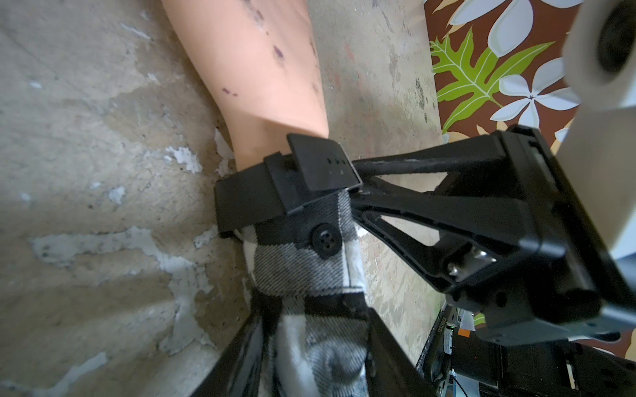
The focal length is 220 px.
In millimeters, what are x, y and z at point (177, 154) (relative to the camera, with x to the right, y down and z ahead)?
(-63, -18, 101)

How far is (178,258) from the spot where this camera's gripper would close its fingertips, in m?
0.065

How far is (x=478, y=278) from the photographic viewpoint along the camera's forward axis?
0.361 ft

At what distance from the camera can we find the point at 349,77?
229mm

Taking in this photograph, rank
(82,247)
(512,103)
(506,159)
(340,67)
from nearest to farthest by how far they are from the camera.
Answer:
(82,247), (506,159), (340,67), (512,103)

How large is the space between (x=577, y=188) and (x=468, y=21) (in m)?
0.670

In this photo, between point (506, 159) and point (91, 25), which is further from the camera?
point (506, 159)

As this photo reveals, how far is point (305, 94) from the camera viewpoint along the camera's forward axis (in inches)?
4.11

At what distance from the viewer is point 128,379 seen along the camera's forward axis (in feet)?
0.268

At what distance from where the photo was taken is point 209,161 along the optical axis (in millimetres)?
111

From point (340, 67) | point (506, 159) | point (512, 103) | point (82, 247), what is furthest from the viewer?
point (512, 103)

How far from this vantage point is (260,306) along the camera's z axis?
88 mm

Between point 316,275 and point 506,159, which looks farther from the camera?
point 506,159

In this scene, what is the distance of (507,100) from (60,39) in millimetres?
727

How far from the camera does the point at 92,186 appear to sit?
0.260ft

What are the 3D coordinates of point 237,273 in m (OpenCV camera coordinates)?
(-0.041, 0.039, 0.117)

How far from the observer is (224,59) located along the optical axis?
0.272 ft

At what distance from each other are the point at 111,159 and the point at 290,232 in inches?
2.83

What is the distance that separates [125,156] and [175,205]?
0.98 inches

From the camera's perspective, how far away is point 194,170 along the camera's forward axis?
10.6 centimetres

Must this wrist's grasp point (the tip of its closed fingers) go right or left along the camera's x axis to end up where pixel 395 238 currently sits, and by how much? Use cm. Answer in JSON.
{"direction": "right", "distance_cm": 4.7}

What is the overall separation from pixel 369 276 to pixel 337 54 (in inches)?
8.13

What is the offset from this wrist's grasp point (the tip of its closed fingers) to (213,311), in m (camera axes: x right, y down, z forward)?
(-0.049, 0.002, 0.011)

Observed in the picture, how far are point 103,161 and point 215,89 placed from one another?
1.90 inches

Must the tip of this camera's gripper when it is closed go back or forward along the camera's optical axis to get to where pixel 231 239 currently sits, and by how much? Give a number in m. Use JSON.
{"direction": "forward", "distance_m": 0.021}

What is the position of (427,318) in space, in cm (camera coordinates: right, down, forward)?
(17.4, 17.7, 34.3)
